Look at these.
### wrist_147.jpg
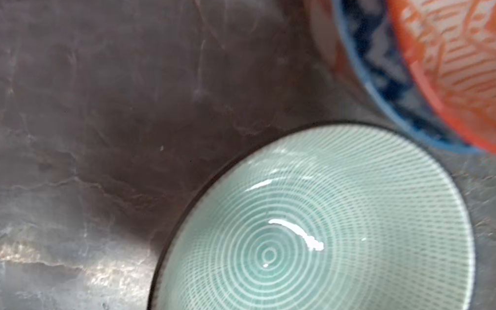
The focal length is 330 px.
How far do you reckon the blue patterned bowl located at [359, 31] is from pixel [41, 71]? The vector from the blue patterned bowl located at [359, 31] to pixel [41, 71] has a length of 11.1 cm.
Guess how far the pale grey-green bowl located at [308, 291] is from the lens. Seen from the camera, the pale grey-green bowl located at [308, 291] lies at a depth of 15.4 cm.
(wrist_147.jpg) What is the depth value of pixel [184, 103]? The range from the camera to pixel [184, 103] is 14.3 cm.
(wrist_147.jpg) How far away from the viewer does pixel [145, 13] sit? From the lens, pixel [145, 13] is about 13.4 cm away.
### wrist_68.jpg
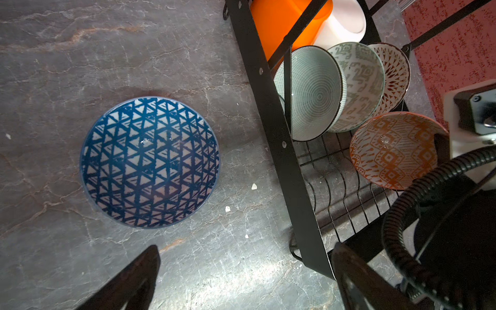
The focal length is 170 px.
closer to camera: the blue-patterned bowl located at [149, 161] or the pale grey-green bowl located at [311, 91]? Of the blue-patterned bowl located at [149, 161] and the pale grey-green bowl located at [311, 91], the one in front from the camera's view is the blue-patterned bowl.
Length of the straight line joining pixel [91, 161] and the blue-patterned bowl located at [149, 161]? The distance separating pixel [91, 161] and the blue-patterned bowl located at [149, 161] is roughly 5.7 cm.
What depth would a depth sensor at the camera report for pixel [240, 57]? Measured from the camera, pixel [240, 57] is 29.2 cm away.
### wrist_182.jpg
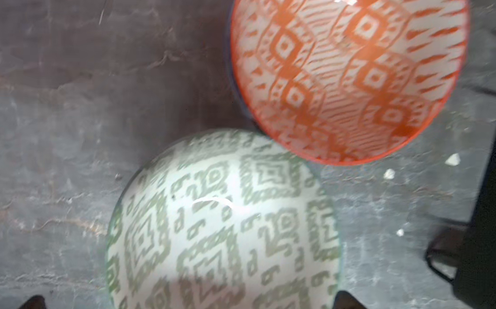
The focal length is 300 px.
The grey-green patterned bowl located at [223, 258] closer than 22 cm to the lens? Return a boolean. true
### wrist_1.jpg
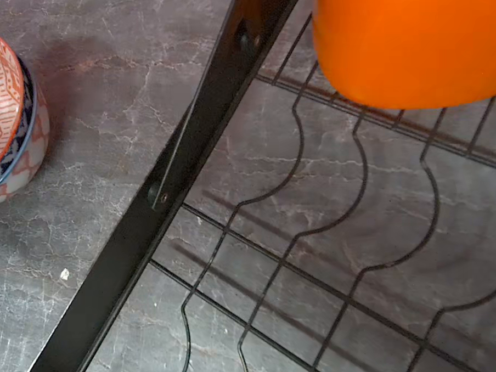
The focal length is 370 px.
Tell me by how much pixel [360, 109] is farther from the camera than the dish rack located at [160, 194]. Pixel [360, 109] is more remote from the camera than the dish rack located at [160, 194] by 7.2 cm.
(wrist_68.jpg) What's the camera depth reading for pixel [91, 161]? From the lens, pixel [91, 161] is about 14.9 cm away.
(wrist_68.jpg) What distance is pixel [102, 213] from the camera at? Relative to the camera, pixel [102, 213] sits at a depth of 18.5 cm.
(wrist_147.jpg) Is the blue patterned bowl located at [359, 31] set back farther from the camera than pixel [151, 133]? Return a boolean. false
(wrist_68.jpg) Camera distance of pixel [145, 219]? Seen from the camera, pixel [145, 219] lies at a depth of 15.7 cm.
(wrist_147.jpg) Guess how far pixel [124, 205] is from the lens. In camera coordinates, pixel [124, 205] has a depth of 13.7 cm.
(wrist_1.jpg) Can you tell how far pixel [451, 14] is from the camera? Relative to the camera, pixel [451, 14] sits at a depth of 17.3 cm.
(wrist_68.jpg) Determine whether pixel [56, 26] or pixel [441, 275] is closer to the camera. In the comparison between pixel [56, 26] and pixel [441, 275], the closer to the camera is pixel [441, 275].
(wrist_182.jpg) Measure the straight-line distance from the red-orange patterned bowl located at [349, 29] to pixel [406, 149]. The direct distance between the red-orange patterned bowl located at [349, 29] and pixel [406, 149] works out to 10.0 cm.
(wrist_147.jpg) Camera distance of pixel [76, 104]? Seen from the camera, pixel [76, 104] lies at a depth of 12.8 cm.
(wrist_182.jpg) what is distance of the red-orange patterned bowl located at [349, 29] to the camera The camera is separated from the red-orange patterned bowl located at [349, 29] by 19.8 cm.
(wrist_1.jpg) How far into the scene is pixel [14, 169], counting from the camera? Pixel [14, 169] is at a depth of 20.8 cm.
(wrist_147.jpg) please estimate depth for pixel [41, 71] Pixel [41, 71] is at a depth of 12.2 cm.
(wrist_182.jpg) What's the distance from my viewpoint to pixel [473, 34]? The z-distance from the camera to pixel [473, 34] is 24.6 cm.
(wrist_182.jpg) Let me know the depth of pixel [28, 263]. The camera is separated from pixel [28, 263] by 20.0 cm.
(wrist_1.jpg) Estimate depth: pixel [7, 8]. The z-distance from the camera to pixel [7, 8] is 32.2 cm.
